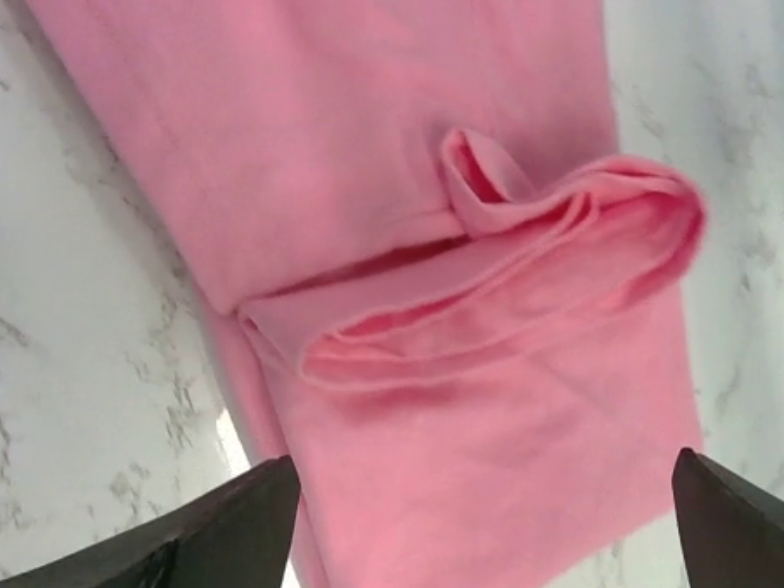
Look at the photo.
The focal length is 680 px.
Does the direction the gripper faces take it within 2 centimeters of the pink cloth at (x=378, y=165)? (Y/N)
N

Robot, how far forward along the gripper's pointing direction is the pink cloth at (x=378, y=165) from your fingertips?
Around 14.4 centimeters

